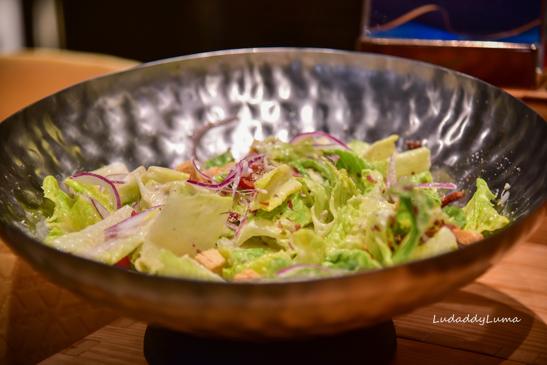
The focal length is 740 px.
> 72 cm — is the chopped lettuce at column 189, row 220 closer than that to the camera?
yes
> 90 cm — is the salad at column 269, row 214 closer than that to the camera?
yes
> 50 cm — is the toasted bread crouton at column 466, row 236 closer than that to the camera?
yes
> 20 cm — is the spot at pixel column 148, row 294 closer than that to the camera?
no
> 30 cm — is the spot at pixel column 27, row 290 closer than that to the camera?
no
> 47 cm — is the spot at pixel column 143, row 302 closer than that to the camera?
yes
